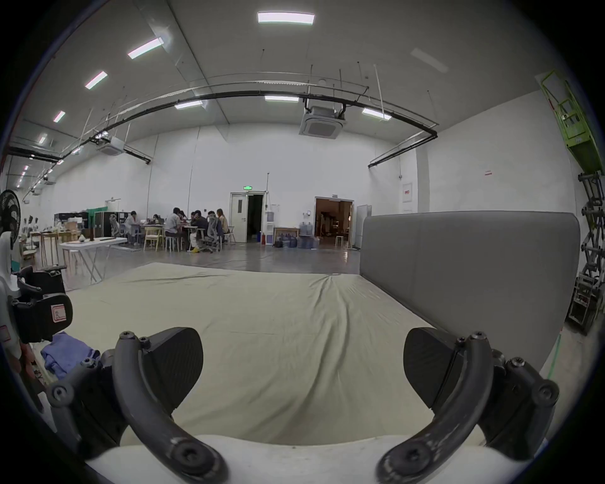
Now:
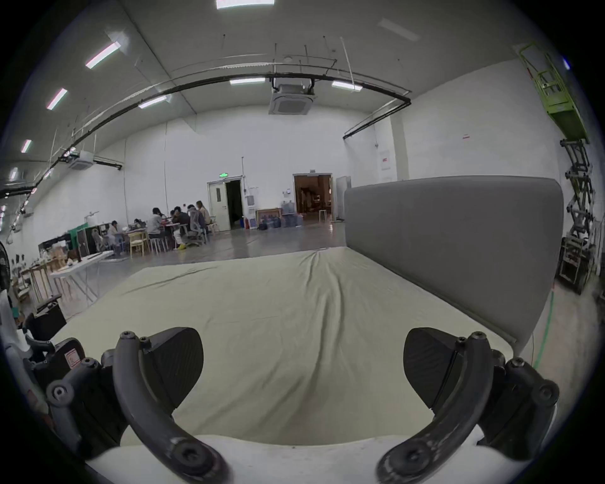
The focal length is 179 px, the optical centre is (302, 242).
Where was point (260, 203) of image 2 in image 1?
[279, 221]
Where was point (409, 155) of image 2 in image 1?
[431, 189]
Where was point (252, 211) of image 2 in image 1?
[270, 228]
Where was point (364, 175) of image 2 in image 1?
[385, 206]
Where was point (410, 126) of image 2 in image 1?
[434, 159]
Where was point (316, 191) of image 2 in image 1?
[336, 216]
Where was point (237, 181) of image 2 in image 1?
[260, 196]
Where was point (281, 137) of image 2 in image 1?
[308, 159]
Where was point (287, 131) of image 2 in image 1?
[314, 153]
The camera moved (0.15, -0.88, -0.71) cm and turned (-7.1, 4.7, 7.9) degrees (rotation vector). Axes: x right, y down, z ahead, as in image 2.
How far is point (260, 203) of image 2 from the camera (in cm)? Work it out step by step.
Match in image 1: (279, 221)
Lens distortion: small
Corrected for the turn = (279, 221) rotated by (7.1, -4.7, -7.9) degrees = (259, 202)
Parallax in x = 259 - 260 = -1 px, too small to triangulate
Depth by eye ~ 677.5 cm
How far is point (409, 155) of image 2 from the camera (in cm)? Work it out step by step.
Match in image 1: (431, 189)
Lens distortion: too large to triangulate
Depth by eye ~ 589.7 cm
